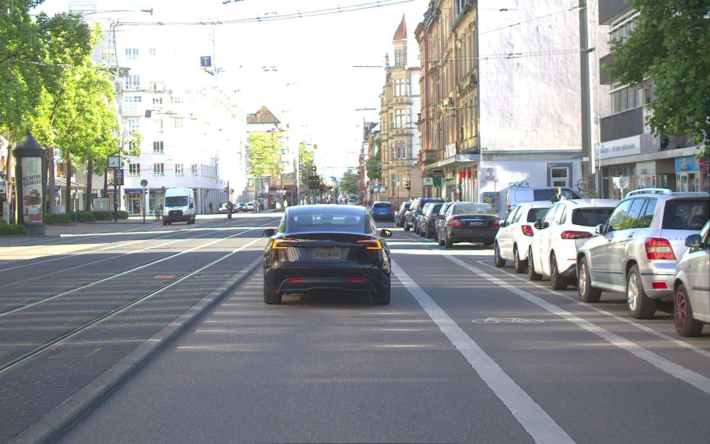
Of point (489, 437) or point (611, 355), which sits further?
point (611, 355)

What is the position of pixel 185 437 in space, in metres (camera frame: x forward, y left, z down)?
(8.48, 1.12, 1.46)

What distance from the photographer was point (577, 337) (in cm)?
1411

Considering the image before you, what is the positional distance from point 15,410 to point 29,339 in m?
4.71

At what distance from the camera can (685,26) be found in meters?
26.9

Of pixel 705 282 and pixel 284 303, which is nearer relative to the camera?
pixel 705 282

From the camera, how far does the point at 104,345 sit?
42.5 ft

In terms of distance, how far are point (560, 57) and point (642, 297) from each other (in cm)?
5603

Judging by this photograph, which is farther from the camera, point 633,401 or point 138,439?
point 633,401

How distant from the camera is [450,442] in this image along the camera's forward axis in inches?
325

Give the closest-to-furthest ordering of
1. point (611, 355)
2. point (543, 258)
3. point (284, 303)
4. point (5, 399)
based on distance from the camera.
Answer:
point (5, 399)
point (611, 355)
point (284, 303)
point (543, 258)

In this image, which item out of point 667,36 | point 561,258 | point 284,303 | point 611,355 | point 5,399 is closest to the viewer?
point 5,399

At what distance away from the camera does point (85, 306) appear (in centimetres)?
1785

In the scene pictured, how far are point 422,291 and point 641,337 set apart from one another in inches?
264

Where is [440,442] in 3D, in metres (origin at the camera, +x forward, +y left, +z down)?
(8.21, -0.57, 1.45)

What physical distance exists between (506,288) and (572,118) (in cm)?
5106

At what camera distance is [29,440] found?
7.96 metres

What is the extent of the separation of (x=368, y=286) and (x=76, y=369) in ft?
21.3

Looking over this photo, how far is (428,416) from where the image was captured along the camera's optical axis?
9.29 m

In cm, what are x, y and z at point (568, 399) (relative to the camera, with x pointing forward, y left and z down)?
(983, -167, 140)

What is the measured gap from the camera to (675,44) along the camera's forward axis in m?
29.0

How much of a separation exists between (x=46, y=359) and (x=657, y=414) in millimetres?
6032

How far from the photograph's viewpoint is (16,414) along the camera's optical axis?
9.06m
